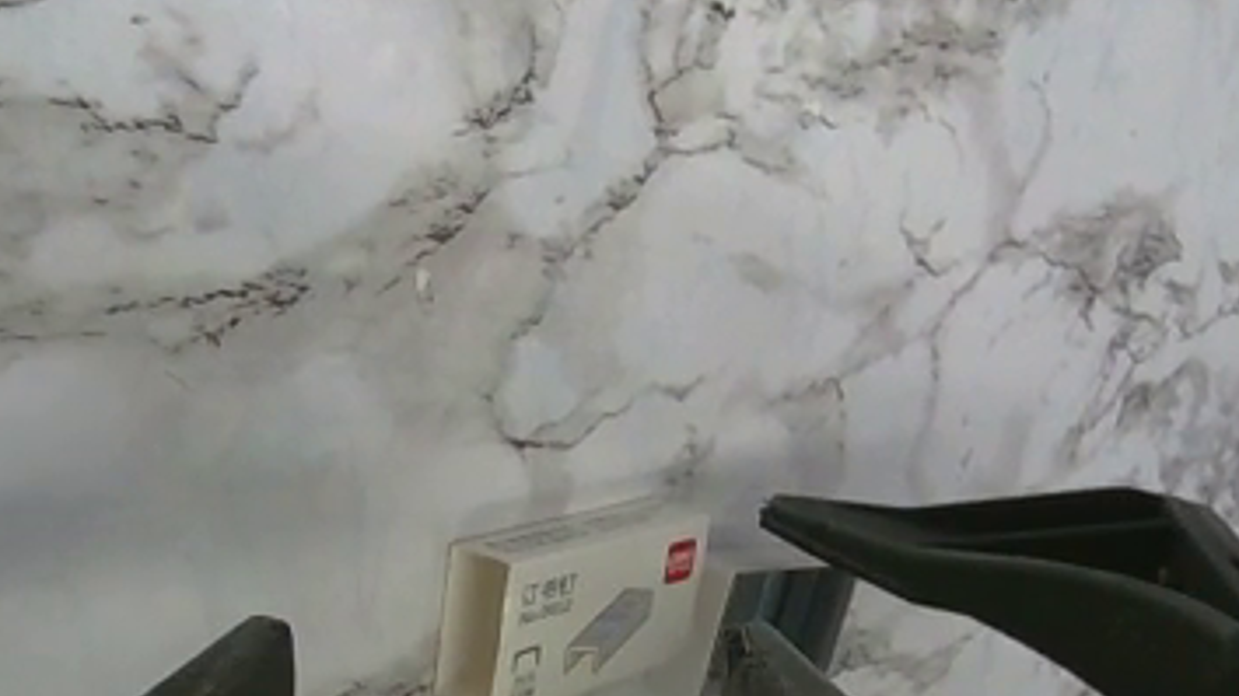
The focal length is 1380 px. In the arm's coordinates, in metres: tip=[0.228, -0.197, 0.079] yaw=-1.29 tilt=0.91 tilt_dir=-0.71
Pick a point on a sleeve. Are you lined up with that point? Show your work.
Sleeve: at (568, 617)
Going straight down, the gripper lands at: (168, 473)
Error right in the picture ≈ 0.065 m
Error up in the picture ≈ -0.045 m
Picture right, in the arm's axes = (cos(yaw), sin(yaw)) = (cos(-1.29), sin(-1.29)) = (0.277, -0.961)
Picture up, in the arm's axes = (-sin(yaw), cos(yaw)) = (0.961, 0.277)
Move = error right * picture right + error up * picture up = 0.065 * (0.277, -0.961) + (-0.045) * (0.961, 0.277) = (-0.025, -0.075) m
New position = tip + move = (0.228, -0.197) + (-0.025, -0.075) = (0.203, -0.272) m
Length of the move = sqrt((-0.025)^2 + (-0.075)^2) = 0.079 m
Lined up (within 0.02 m)? 0.079 >= 0.02, so no
